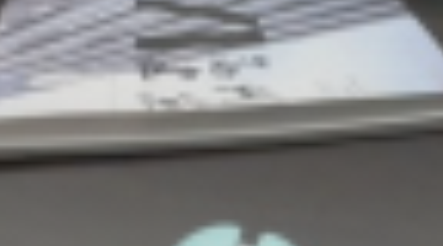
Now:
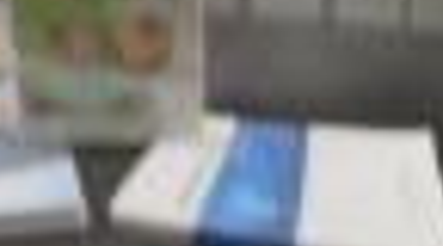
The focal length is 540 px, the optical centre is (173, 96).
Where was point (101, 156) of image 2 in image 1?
[430, 13]
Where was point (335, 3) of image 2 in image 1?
out of view
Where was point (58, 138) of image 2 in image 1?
out of view
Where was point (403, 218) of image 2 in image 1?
out of view
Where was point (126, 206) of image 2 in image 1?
out of view
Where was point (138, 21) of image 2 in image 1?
out of view
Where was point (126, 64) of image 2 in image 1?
out of view
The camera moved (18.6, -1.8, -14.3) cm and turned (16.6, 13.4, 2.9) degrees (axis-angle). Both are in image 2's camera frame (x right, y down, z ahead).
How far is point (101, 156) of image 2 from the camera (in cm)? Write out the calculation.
Same point in image 1: (430, 13)
Lens distortion: too large to triangulate
Estimated depth ≈ 57.9 cm
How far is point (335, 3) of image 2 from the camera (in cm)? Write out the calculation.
Same point in image 1: out of view, so can't triangulate
Estimated depth ≈ 61.5 cm
